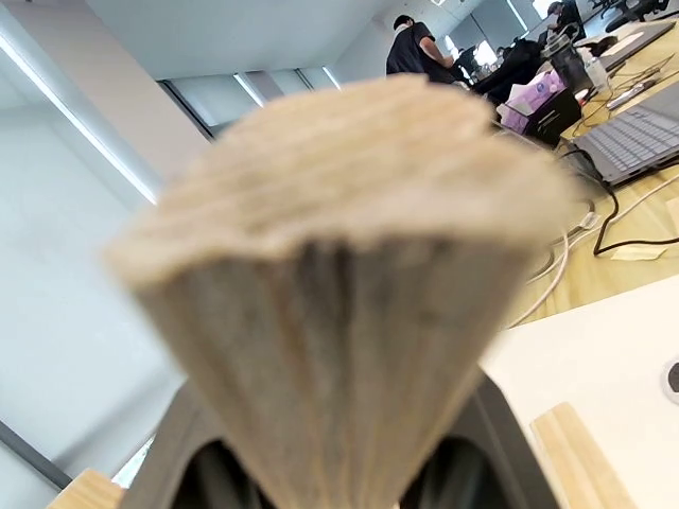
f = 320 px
[request] I need to know which of the point at (564, 352) and the point at (497, 292) is farther from the camera.
[reply] The point at (564, 352)
[request] What depth does the camera see the point at (501, 367) at?
[reply] 368 millimetres
[request] Give the 3D distance separating the point at (497, 292) and the point at (501, 367).
[reply] 375 millimetres
[request] Determine whether the point at (168, 227) is located at a distance greater than 80 millimetres from the camera.
[reply] No
[request] From where the camera stands, is the point at (299, 491) or the point at (520, 391) closer?
[reply] The point at (299, 491)
[request] Estimate, in the real 3D scene, the distance from the point at (520, 391) to the point at (605, 395).
[reply] 73 millimetres
[request] What's the distance to the point at (605, 395) from the camera position?
[reply] 267 millimetres
